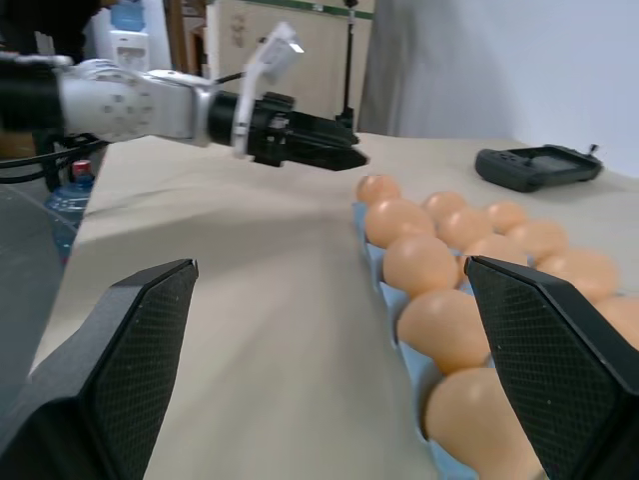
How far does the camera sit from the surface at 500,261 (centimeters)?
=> About 9.7 cm.
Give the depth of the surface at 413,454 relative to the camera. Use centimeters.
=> It's roughly 16.4 cm from the lens.
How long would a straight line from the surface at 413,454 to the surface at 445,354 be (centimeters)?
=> Approximately 4.4 cm.
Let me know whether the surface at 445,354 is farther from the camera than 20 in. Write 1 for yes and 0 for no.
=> 0
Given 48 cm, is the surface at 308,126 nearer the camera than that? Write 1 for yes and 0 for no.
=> 1
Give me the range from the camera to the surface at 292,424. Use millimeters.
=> The depth is 171 mm.
